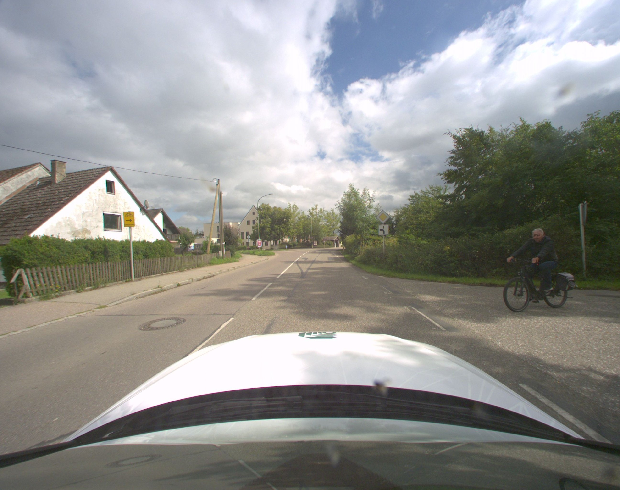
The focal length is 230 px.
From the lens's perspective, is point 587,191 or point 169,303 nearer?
point 169,303

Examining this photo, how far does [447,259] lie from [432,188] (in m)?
18.1

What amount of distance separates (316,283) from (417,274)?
5002mm

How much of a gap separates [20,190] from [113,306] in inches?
791

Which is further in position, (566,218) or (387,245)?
(387,245)

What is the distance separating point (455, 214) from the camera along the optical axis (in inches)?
543

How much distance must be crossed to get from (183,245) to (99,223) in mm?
17662

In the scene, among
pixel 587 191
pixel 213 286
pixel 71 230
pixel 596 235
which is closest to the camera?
pixel 213 286

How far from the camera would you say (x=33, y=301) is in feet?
20.7

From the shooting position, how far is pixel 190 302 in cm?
636

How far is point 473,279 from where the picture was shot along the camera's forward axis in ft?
29.5

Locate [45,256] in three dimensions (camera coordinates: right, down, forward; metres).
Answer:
(-9.33, 0.43, 8.06)

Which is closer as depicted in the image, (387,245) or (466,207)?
(466,207)

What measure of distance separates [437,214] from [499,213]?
10.9 ft

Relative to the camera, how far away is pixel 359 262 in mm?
16636

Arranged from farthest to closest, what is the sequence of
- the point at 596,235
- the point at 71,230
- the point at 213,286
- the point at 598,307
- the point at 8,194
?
the point at 8,194, the point at 71,230, the point at 596,235, the point at 213,286, the point at 598,307

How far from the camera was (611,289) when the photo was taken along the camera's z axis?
267 inches

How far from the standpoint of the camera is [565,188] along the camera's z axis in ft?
37.7

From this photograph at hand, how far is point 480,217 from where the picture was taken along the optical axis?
13372 mm

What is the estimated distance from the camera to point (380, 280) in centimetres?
969

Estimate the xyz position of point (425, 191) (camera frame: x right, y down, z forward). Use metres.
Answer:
(11.83, -5.48, 24.67)

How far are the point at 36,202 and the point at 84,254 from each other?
10612 mm

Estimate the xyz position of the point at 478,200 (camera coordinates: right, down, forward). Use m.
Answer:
(7.82, -2.04, 11.05)
